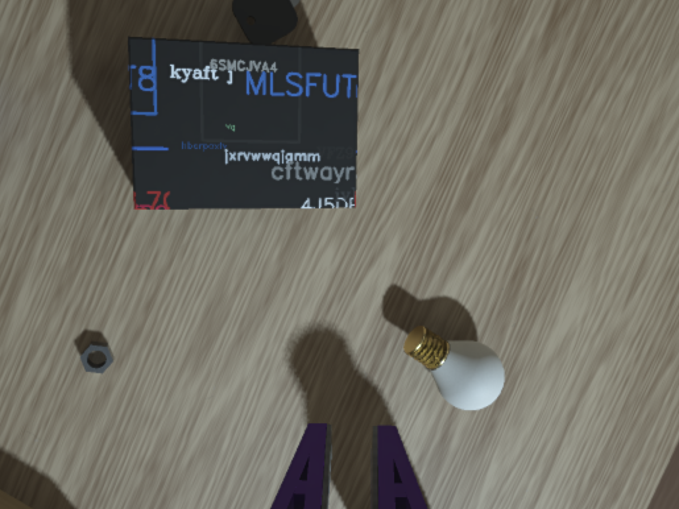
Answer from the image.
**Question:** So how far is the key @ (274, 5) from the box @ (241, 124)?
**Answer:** 82 millimeters.

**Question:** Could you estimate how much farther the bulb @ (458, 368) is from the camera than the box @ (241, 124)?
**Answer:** 75 millimeters.

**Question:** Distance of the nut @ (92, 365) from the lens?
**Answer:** 319 millimeters.

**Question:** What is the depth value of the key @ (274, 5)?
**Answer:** 315 millimeters.

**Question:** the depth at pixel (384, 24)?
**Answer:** 332 millimeters.

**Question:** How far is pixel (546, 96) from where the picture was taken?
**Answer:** 360 millimeters.

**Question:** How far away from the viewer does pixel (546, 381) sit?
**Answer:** 389 millimeters.

